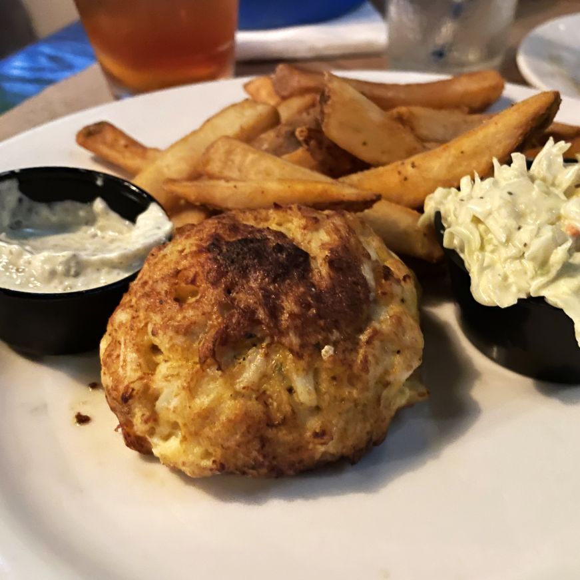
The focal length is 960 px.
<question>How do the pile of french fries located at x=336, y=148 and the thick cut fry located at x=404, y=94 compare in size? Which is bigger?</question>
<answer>The pile of french fries.</answer>
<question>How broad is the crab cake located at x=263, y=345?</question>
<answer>3.5 inches.</answer>
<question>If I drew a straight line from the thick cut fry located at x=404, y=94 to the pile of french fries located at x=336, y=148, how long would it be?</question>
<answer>1.7 inches.</answer>
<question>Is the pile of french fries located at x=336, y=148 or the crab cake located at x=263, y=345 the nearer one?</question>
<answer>The crab cake.</answer>
